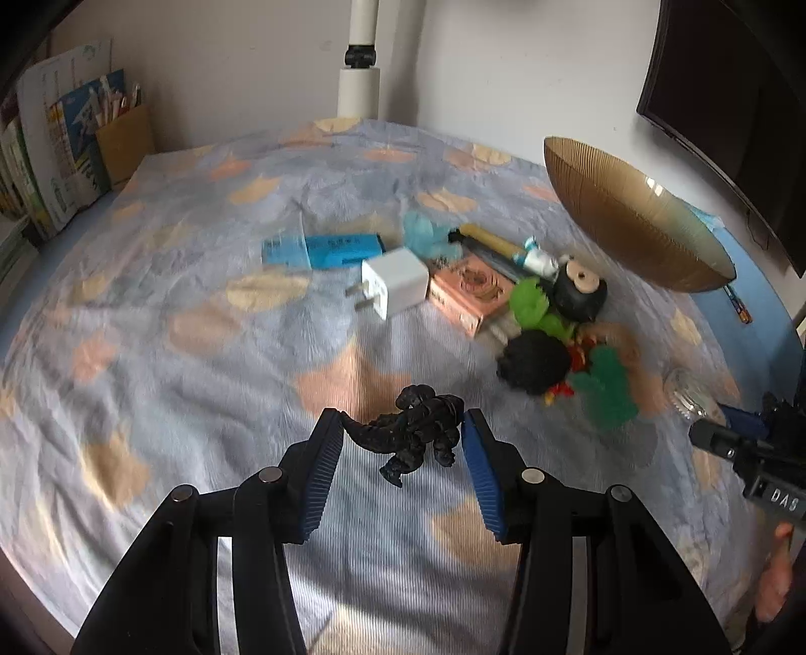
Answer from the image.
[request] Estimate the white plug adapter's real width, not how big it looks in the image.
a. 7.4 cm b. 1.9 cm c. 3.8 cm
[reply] c
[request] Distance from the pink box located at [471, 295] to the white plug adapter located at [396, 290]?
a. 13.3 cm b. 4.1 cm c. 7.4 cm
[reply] b
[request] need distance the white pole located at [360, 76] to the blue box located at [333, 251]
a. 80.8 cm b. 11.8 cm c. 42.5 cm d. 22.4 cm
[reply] d
